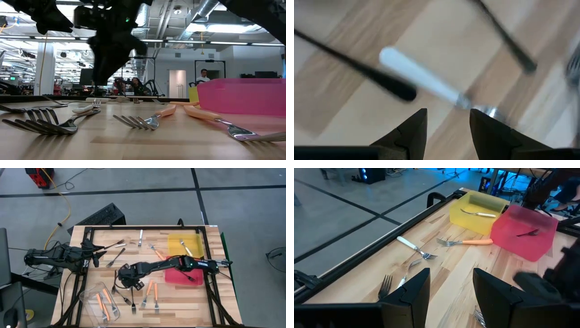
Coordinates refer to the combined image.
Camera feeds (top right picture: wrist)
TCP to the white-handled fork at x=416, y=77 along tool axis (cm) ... 5
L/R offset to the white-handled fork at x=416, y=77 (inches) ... 1 to the left
